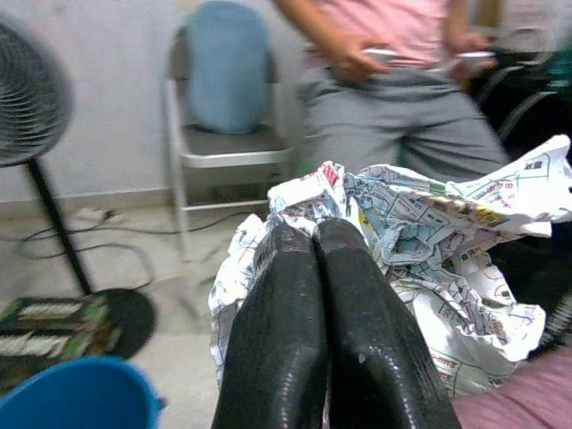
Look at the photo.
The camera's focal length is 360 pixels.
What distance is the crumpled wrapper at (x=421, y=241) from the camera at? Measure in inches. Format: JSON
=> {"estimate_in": 4.7}
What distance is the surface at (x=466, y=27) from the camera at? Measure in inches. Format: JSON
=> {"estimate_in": 33.1}
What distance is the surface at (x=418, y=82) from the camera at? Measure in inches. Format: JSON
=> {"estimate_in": 32.8}
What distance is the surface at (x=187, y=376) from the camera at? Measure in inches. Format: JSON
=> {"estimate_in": 36.0}
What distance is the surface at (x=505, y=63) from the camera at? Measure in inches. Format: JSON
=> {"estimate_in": 37.7}
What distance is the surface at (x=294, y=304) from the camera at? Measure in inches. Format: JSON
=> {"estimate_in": 2.4}
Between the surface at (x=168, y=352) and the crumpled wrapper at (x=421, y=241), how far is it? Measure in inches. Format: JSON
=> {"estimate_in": 38.9}
